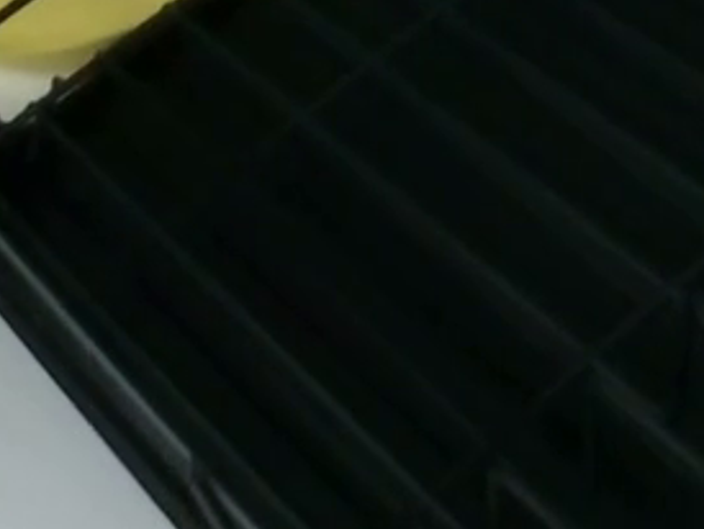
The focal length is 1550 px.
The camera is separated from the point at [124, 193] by 19.2 inches.
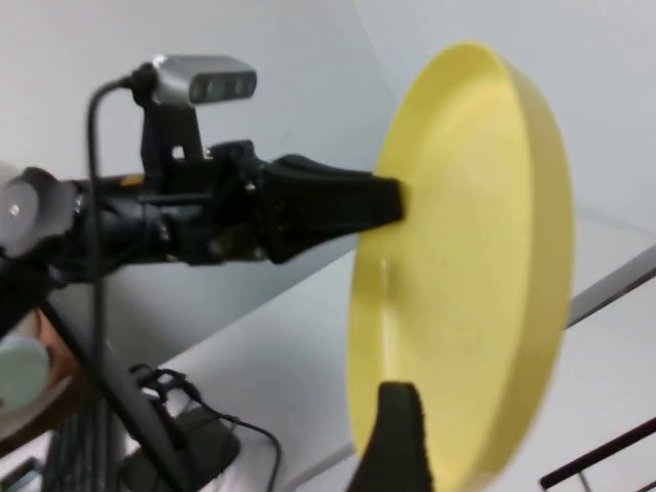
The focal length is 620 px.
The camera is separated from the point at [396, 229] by 13.3 inches.
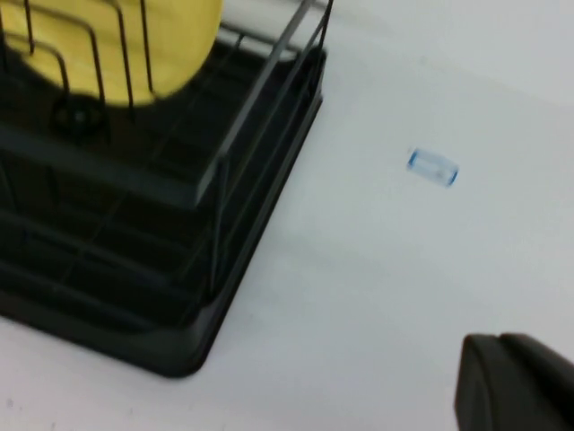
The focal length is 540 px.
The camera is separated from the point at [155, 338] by 10.8 inches.
